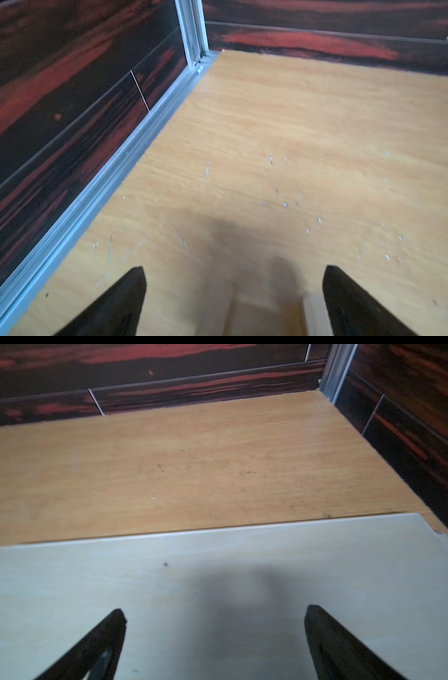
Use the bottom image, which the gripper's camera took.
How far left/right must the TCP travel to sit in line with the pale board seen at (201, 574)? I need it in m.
Should be 0.013 m to the left.
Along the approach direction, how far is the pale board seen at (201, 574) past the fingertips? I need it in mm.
About 78 mm along the axis.
